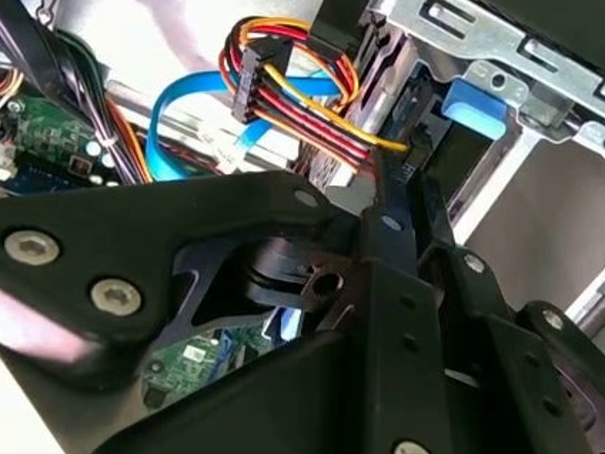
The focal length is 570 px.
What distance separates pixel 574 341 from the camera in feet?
0.37

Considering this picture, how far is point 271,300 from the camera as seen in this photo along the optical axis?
0.380 ft

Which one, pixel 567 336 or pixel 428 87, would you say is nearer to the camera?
pixel 567 336

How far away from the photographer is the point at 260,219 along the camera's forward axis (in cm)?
10.3

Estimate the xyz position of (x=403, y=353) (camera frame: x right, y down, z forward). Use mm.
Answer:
(15, 19, 82)

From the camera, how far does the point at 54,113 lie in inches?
12.04

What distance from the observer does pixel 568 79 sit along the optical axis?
0.12 meters

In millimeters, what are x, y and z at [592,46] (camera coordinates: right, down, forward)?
(63, -39, 116)

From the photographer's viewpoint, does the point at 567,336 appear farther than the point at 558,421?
Yes

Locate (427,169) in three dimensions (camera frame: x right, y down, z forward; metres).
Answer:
(0.035, -0.016, 0.157)

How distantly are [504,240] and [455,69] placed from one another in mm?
144

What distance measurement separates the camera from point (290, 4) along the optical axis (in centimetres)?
28.3

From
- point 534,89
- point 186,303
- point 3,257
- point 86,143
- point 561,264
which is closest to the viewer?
point 3,257

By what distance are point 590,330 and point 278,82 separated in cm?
11.4

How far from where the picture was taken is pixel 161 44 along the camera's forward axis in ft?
0.98

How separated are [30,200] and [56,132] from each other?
25.1 centimetres

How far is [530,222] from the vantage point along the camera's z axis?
24.6 centimetres

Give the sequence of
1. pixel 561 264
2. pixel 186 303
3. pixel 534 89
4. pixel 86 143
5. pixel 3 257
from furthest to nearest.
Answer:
pixel 86 143 → pixel 561 264 → pixel 534 89 → pixel 186 303 → pixel 3 257

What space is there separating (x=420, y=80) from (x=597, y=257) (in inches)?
3.70

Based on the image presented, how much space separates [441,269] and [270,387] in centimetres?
6.0

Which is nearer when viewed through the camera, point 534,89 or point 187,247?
point 187,247

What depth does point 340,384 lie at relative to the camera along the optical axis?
82mm

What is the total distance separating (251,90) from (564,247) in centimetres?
13.8
